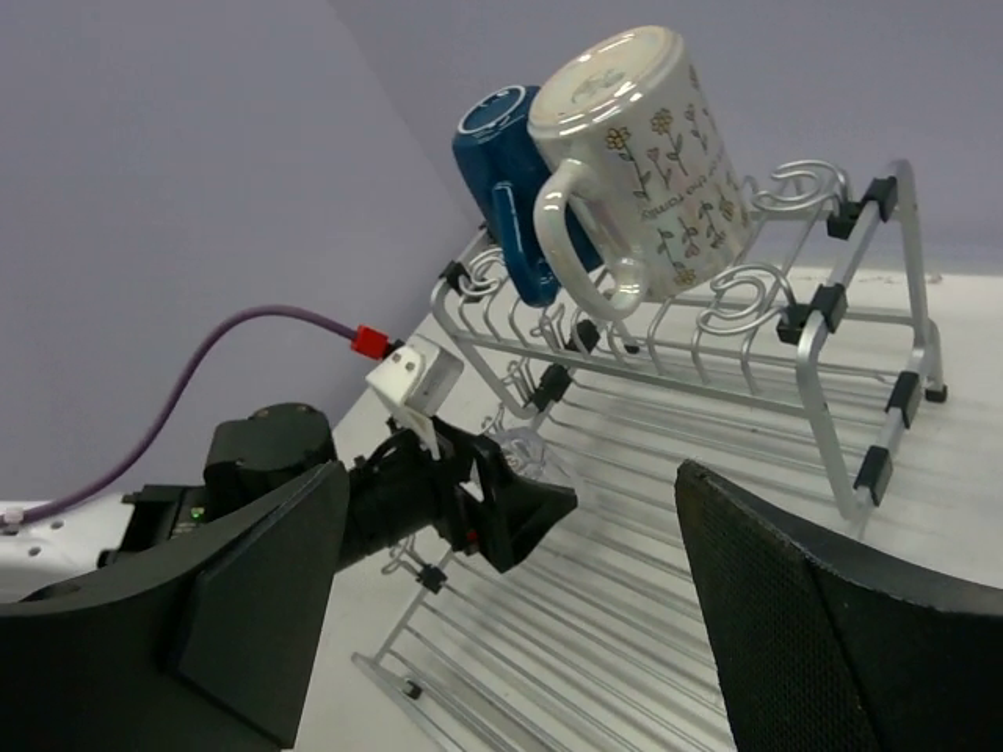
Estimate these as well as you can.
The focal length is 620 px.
Please report the distance between the lens and the silver dish rack. (in meters) Tell me briefly.
Answer: The estimated depth of the silver dish rack from the camera is 0.497 meters.
Can the hand, opened 0.2 meters, get around the pearl floral mug at (624, 133)? (yes/no)
Answer: yes
Tell me how far into the scene the dark-blue mug at (503, 168) sits, measured from the camera. (in meters) Tell me briefly.
Answer: The dark-blue mug at (503, 168) lies at roughly 0.354 meters from the camera.
Find the real distance, not the image one, between the handle at (535, 281) and the dark-blue mug at (503, 168). (in meters) Tell me briefly.
Answer: Straight-line distance, the handle at (535, 281) to the dark-blue mug at (503, 168): 0.067 meters.
